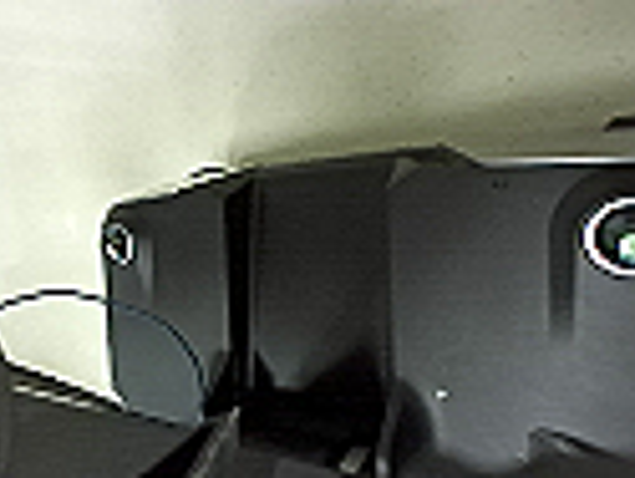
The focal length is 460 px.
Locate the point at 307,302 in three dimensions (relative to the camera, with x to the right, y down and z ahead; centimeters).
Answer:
(-1.1, 6.9, 50.0)

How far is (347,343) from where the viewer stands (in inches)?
18.48

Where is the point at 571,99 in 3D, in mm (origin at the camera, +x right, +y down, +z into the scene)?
(300, -166, 548)

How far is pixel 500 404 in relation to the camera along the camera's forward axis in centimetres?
36.8

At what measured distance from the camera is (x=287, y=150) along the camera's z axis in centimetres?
76.5

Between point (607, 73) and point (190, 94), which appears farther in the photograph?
point (190, 94)

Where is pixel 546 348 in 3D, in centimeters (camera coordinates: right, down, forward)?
(17.3, 8.3, 35.0)

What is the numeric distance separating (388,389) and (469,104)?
0.387 metres

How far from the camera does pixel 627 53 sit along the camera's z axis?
0.515 meters

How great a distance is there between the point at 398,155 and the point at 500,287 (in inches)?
6.67

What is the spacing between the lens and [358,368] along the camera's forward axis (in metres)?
0.460

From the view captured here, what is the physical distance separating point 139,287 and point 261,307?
181 mm

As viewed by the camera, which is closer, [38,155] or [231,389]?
[231,389]

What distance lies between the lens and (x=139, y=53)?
0.896m

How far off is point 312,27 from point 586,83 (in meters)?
0.388

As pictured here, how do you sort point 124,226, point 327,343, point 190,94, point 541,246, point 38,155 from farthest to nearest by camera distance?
point 38,155
point 190,94
point 124,226
point 327,343
point 541,246

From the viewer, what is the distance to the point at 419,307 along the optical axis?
391mm

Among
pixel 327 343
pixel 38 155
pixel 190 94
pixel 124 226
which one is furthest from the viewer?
pixel 38 155

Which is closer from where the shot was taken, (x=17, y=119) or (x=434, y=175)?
(x=434, y=175)

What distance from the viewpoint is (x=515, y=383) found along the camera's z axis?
36.2 cm

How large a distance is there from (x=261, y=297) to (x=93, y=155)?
722mm

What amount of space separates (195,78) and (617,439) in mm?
800

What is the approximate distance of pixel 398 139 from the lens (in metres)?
0.665
